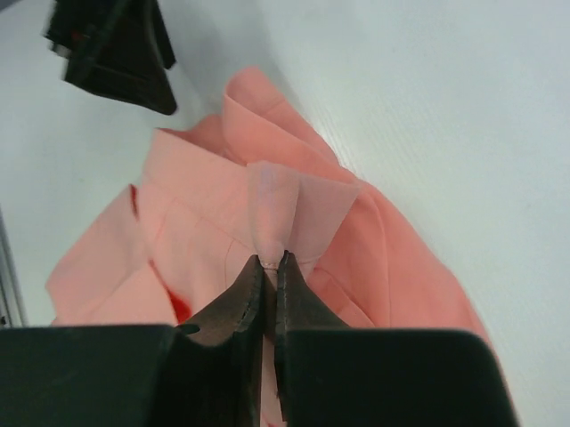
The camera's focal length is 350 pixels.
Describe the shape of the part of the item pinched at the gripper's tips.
It is bunched into a narrow, upright fold that flares out at the top.
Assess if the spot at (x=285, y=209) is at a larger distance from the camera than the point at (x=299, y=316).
yes
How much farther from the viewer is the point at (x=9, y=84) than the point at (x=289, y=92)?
about 0.075 metres
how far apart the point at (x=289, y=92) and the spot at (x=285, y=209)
about 0.221 metres
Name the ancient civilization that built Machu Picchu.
Machu Picchu was built by the Inca.
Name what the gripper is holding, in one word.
Cloth
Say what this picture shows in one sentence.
A black gripper pinches a crumpled pink cloth on a pale surface, with another black object at the upper left.
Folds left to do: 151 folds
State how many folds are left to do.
151 folds
